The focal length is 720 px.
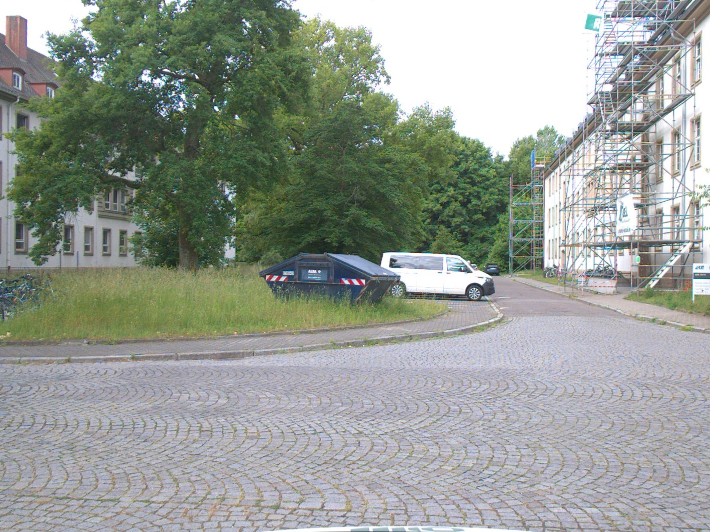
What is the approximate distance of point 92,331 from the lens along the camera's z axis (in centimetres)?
1449

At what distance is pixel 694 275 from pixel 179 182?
22.2 m

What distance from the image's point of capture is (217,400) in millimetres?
7865

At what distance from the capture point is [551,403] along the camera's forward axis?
7693 mm

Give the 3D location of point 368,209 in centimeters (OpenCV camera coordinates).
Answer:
(102, -393, 5200)

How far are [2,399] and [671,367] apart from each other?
352 inches

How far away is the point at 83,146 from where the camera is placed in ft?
112

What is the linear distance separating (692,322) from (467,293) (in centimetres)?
1318

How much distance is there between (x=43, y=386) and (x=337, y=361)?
4.37 metres

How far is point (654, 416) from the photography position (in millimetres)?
7136

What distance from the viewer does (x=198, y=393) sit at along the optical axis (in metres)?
8.27

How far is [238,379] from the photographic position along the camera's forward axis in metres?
9.32

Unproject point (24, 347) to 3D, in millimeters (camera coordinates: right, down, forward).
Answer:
(-6093, 1437, 13341)

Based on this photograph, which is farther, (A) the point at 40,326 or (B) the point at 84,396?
(A) the point at 40,326

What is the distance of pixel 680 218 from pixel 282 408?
103ft

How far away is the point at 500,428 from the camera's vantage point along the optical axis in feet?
21.3

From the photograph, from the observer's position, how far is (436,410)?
730 centimetres

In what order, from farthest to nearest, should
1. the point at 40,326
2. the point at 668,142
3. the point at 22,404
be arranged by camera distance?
1. the point at 668,142
2. the point at 40,326
3. the point at 22,404

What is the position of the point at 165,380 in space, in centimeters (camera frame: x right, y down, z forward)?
(-244, 141, 929)

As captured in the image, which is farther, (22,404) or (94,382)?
(94,382)

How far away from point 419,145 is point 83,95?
107 ft

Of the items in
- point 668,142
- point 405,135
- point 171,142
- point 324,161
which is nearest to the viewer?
point 668,142

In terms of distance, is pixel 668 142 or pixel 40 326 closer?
pixel 40 326
